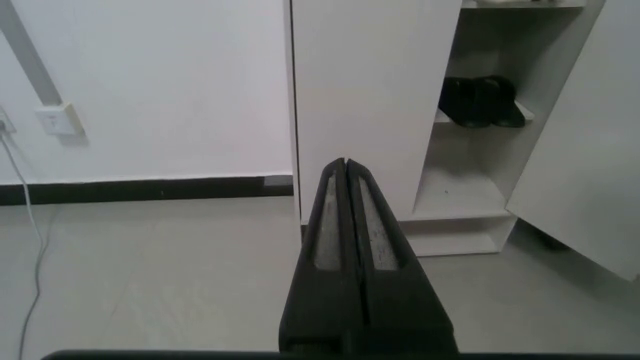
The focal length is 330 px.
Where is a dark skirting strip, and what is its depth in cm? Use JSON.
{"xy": [150, 188], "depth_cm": 89.8}
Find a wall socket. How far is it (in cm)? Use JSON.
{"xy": [60, 119], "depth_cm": 75.5}
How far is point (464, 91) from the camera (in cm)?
68.0
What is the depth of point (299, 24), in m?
0.440
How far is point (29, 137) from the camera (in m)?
0.802
